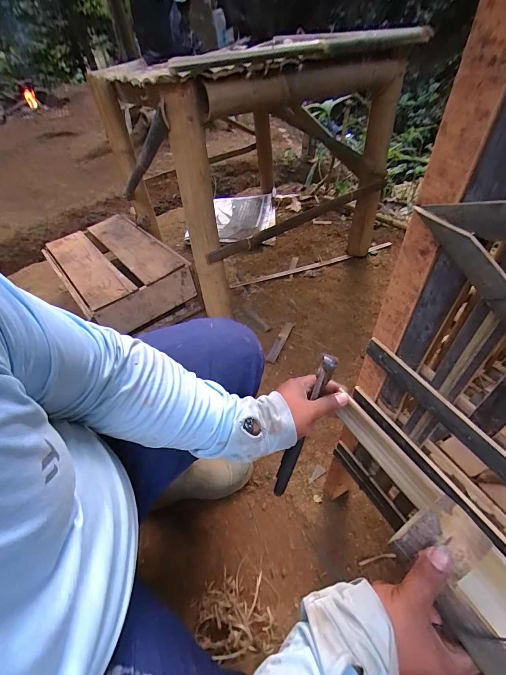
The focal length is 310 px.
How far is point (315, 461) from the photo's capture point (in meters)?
0.751

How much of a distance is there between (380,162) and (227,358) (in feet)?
3.302

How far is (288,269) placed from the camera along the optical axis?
1.252 metres

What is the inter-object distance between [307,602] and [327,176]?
1857mm

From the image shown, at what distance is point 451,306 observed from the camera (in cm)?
26.2

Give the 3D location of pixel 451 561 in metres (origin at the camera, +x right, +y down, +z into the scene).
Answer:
(0.178, 0.200, 0.280)

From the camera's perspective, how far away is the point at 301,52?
670mm

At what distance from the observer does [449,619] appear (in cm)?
27.4

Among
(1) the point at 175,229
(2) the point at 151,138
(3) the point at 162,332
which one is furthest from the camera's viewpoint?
(1) the point at 175,229

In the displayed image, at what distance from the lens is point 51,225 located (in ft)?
5.865

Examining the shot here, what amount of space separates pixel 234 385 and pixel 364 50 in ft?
2.909

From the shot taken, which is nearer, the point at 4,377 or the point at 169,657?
the point at 4,377

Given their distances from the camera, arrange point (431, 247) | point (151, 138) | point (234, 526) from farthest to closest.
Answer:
point (151, 138), point (234, 526), point (431, 247)

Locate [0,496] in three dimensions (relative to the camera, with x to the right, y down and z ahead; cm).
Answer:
(-12.7, 8.0, 15.7)

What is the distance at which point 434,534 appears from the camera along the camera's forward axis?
293mm

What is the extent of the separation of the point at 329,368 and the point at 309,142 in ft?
8.161

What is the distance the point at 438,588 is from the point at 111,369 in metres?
0.357

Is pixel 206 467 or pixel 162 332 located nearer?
pixel 162 332

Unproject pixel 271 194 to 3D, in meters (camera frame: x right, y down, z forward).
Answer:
(0.097, -0.742, 1.618)

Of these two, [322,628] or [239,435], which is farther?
[239,435]

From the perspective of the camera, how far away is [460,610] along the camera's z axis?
270 millimetres

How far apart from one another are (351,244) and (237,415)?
113.9cm

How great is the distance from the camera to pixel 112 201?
1987 millimetres
